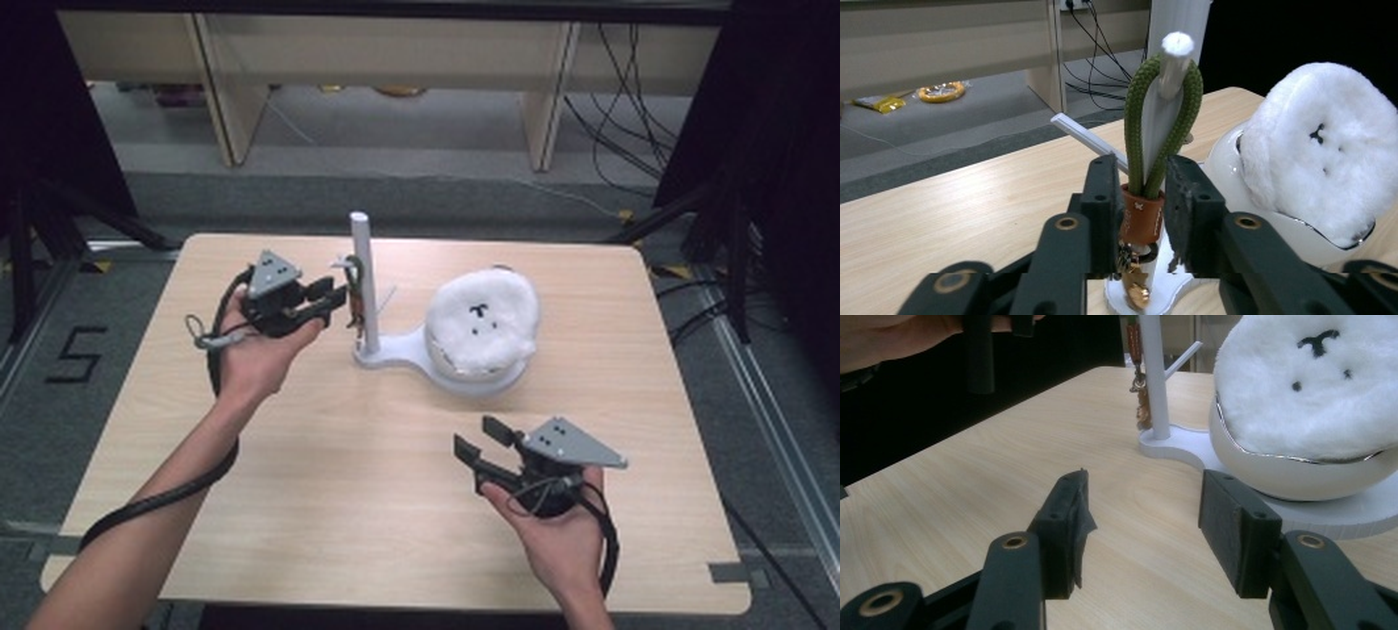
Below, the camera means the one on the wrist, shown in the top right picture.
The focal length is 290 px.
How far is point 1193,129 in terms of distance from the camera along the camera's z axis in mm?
455

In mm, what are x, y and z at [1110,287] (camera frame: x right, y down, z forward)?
(-7, 104, 226)

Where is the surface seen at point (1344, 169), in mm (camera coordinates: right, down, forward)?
(176, 9, 220)

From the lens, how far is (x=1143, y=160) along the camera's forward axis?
117mm

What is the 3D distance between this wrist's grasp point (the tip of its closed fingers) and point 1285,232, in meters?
0.140

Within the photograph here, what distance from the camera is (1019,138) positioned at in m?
1.567

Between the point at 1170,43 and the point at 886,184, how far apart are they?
1565 mm

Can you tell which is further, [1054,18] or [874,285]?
[1054,18]

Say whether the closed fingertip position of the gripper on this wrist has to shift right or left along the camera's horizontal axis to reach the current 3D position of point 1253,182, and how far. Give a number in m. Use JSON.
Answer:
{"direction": "right", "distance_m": 0.082}

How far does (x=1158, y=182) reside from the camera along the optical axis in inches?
4.83

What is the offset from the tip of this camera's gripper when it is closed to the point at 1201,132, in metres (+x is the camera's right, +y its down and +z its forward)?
(0.120, -0.048, 0.335)

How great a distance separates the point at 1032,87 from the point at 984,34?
69.7 centimetres

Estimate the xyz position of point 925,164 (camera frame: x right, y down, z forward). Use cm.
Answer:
(-91.9, 3.4, 135.2)

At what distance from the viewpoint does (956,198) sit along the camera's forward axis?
0.316 metres

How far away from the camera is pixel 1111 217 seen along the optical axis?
0.260ft

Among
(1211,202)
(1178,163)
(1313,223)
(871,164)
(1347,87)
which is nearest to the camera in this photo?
(1211,202)

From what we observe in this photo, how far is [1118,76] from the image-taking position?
76.03 inches

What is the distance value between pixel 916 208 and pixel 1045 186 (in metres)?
0.135

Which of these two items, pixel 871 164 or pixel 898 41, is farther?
pixel 871 164

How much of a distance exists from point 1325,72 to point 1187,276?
0.192 metres

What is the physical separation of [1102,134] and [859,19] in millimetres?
1229

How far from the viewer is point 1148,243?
0.514ft

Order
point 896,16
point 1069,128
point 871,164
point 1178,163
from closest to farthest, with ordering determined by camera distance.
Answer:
1. point 1178,163
2. point 1069,128
3. point 896,16
4. point 871,164

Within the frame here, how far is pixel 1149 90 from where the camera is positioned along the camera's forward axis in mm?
94

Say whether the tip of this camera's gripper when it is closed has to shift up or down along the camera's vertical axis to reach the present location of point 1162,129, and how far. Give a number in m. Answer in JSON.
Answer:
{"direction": "up", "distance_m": 0.018}

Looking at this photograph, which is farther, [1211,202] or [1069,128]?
[1069,128]

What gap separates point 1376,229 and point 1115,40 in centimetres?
160.6
